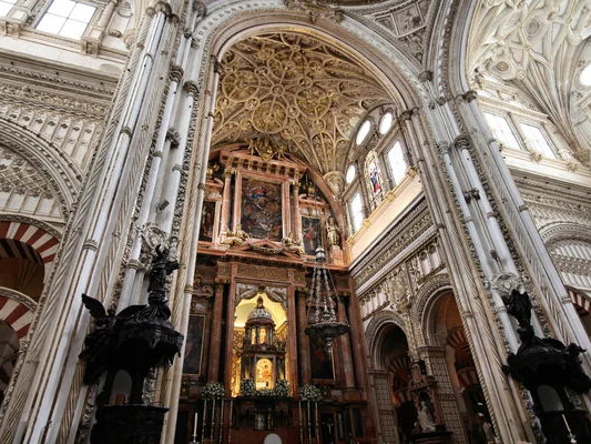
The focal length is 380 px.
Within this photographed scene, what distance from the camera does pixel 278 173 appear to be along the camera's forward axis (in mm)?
16656

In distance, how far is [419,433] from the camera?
9.47m

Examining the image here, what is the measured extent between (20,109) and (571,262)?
45.1 ft

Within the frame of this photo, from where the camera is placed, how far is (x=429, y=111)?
10.5 meters

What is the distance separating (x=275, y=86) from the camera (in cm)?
1442

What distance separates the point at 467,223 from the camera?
8.35m

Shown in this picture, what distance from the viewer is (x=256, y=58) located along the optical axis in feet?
43.7

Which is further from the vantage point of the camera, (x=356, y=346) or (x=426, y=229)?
(x=356, y=346)

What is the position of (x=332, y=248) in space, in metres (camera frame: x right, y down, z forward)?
(1.48, 1.06, 15.45)

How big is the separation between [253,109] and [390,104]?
5.41m

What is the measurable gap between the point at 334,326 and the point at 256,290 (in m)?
3.96

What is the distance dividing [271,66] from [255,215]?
5689 millimetres

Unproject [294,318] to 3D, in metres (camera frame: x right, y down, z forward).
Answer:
(-0.05, 3.28, 12.91)

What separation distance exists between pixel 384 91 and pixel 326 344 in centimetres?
843

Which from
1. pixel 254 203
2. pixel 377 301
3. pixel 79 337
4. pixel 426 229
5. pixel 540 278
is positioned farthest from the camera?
pixel 254 203

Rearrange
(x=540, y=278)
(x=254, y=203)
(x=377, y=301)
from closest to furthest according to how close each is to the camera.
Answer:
(x=540, y=278) → (x=377, y=301) → (x=254, y=203)

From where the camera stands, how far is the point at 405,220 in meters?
11.6

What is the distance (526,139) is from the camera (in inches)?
540

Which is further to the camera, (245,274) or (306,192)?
(306,192)

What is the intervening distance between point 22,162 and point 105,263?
3668 millimetres

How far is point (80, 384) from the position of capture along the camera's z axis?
395cm

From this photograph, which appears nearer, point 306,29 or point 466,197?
point 466,197

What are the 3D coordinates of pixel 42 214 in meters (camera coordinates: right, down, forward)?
(-4.31, -0.12, 6.28)
